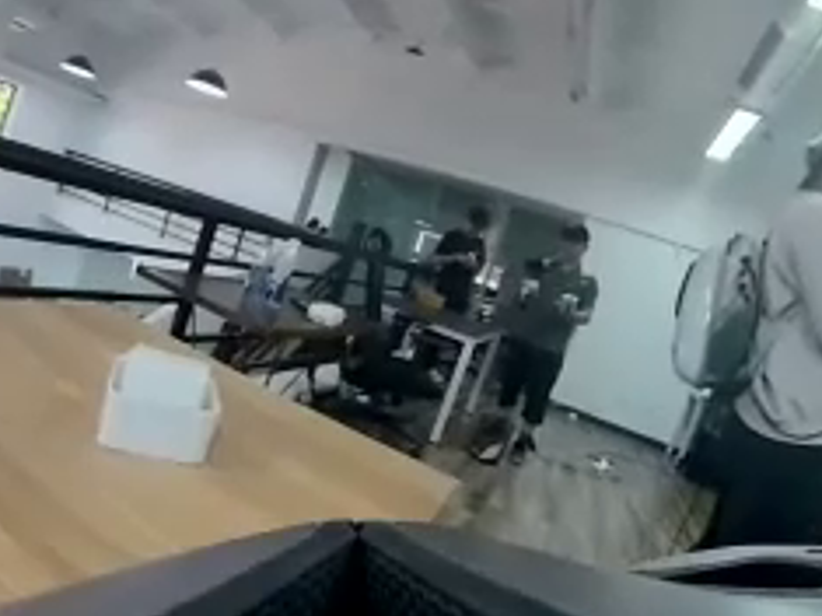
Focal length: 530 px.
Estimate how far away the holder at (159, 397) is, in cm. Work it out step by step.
Physical size ≈ 11.7 cm
Opposite edges: (108, 391), (217, 416)
Size in the image = √((217 − 108)² + (416 − 391)²) = 112 px
Distance from the camera = focal length × physical size ÷ size in the image = 530 × 11.7 ÷ 112 = 55.4 cm
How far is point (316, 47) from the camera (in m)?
5.651
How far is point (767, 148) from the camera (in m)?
4.423
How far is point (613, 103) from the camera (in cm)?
502.8
